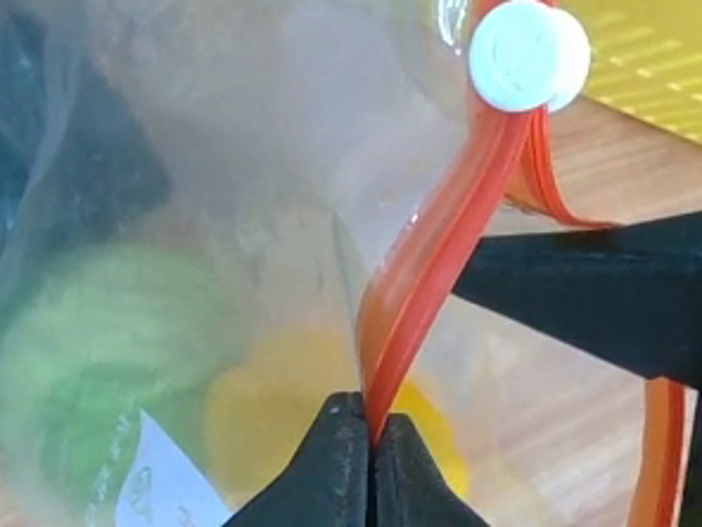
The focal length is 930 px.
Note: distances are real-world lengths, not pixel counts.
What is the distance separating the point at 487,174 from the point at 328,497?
2.06 inches

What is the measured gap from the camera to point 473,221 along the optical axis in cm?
13.3

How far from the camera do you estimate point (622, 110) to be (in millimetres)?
467

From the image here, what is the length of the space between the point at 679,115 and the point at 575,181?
0.06m

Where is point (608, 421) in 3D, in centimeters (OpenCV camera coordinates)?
(13.4, 8.2, 47.4)

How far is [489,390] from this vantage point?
449mm

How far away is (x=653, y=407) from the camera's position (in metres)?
0.22

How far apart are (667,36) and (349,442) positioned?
0.28m

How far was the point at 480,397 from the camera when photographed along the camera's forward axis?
0.45 m

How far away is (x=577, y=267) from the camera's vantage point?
7.50 inches

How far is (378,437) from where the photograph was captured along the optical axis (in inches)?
5.08

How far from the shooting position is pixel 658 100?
433 millimetres

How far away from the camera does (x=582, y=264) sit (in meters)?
0.19

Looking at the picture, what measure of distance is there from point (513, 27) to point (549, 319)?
10.4cm

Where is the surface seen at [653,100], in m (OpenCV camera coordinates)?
(0.143, -0.076, 0.436)

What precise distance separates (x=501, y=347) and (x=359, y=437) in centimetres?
33.6

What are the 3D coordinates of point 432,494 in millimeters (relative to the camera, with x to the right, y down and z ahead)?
(9, 26, 102)
